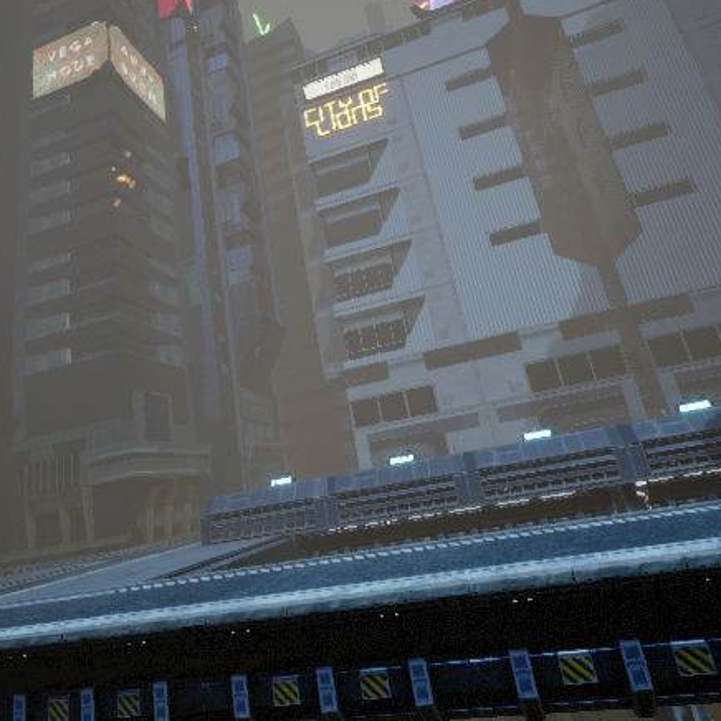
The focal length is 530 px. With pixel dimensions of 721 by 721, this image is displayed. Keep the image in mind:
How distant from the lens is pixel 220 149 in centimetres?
5321

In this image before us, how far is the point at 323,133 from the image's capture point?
184ft

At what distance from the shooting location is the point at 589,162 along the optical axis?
5576 centimetres

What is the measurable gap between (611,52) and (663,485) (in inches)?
1847

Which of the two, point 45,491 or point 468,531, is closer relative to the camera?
point 468,531

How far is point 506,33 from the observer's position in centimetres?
5445

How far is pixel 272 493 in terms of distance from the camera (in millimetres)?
24174

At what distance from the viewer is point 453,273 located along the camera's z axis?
50.0 m

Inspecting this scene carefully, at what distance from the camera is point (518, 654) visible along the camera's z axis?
7333mm

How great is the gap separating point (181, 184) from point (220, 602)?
49.2 meters

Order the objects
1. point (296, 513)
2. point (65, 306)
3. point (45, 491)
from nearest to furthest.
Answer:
point (296, 513) < point (45, 491) < point (65, 306)

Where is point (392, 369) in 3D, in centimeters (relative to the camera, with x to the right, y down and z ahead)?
(289, 60, 4981)

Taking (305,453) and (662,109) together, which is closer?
(662,109)

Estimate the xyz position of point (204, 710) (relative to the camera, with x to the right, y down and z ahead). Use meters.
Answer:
(-2.36, 5.17, 8.33)

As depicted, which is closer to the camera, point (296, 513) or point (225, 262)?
point (296, 513)

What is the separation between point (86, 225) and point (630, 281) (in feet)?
149

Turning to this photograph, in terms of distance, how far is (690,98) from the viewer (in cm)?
4722

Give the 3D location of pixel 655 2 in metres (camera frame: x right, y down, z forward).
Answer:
(28.37, -34.63, 49.45)

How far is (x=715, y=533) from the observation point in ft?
25.5

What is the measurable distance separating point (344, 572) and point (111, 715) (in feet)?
13.7

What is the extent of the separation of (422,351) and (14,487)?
33971 mm

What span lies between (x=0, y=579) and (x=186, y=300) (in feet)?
92.3

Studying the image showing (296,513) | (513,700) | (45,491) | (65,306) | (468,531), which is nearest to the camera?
(513,700)
